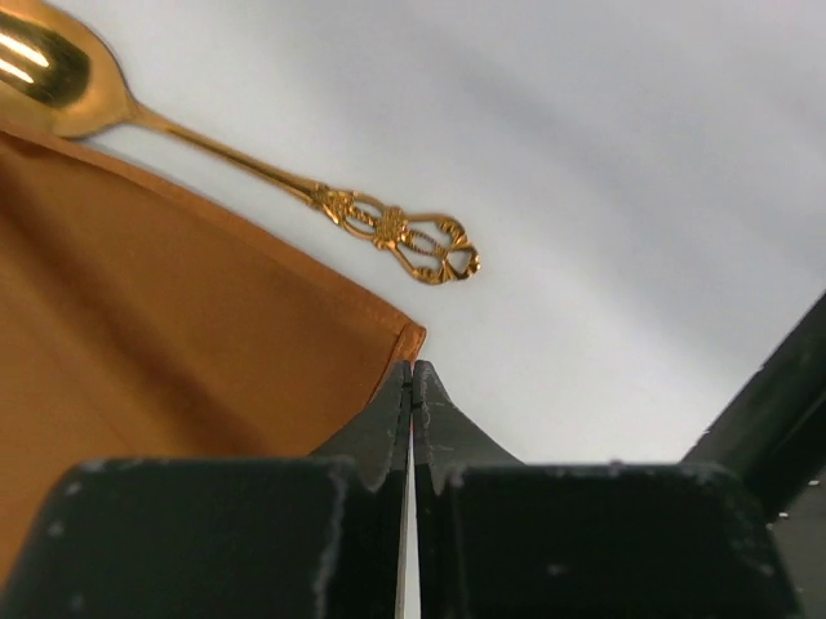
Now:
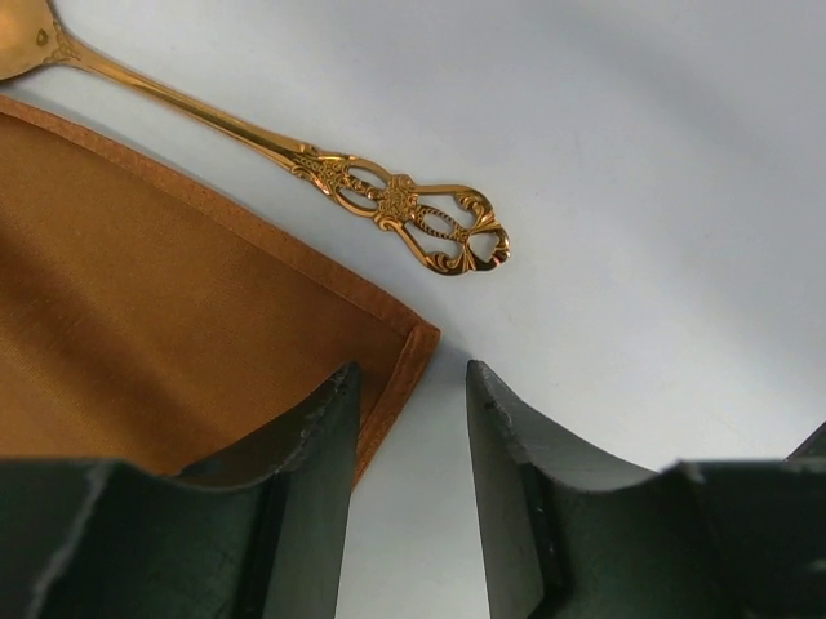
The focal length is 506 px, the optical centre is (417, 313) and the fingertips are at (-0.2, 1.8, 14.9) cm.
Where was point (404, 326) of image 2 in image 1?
[397, 327]
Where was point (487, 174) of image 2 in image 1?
[460, 206]
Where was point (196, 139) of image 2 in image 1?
[234, 180]
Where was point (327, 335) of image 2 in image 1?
[334, 336]
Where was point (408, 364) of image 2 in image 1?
[400, 357]
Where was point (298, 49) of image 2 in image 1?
[315, 110]
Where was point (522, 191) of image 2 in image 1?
[488, 219]
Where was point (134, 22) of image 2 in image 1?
[189, 91]
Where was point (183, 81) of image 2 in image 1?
[225, 136]
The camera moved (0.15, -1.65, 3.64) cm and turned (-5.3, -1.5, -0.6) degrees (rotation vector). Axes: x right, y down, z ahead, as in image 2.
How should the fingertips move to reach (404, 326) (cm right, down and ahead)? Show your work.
In image 1: (397, 327)
Lens distortion: small
Without the rotation = (397, 327) rotated by (5.3, 1.5, 0.6) degrees = (410, 280)
Parallax in y = 280 - 326 = -46 px
Pixels from centre = 280 - 313 = -33 px
Depth = (focal length × move down - pixels from centre × move ahead) / parallax = (506 × (-1.65) - (-33) × 3.64) / (-46) = (-834.9 - (-120.12)) / (-46) = -714.78 / (-46) = 15.5 cm
Right of the camera = (x - centre x) × depth / focal length = (404 - 417) × 15.5 / 506 = -0.4 cm
Down from the camera = (y - centre y) × depth / focal length = (326 - 313) × 15.5 / 506 = 0.4 cm
Offset = (right, down, depth) - fingertips = (-0.4, 0.4, 15.5) - (-0.2, 1.8, 14.9) = (-0.2, -1.4, 0.6) cm
Between the fingers? maybe
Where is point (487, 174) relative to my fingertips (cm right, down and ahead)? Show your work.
In image 1: (460, 206)
Lens distortion: small
Without the rotation = (460, 206) rotated by (5.3, 1.5, 0.6) degrees = (476, 156)
Parallax in y = 156 - 174 = -18 px
Pixels from centre = 156 - 313 = -157 px
Depth = (focal length × move down - pixels from centre × move ahead) / parallax = (506 × (-1.65) - (-157) × 3.64) / (-18) = (-834.9 - (-571.48)) / (-18) = -263.42 / (-18) = 14.6 cm
Right of the camera = (x - centre x) × depth / focal length = (487 - 417) × 14.6 / 506 = 2.0 cm
Down from the camera = (y - centre y) × depth / focal length = (174 - 313) × 14.6 / 506 = -4.0 cm
Offset = (right, down, depth) - fingertips = (2.0, -4.0, 14.6) - (-0.2, 1.8, 14.9) = (2.2, -5.8, -0.3) cm
Between the fingers? no
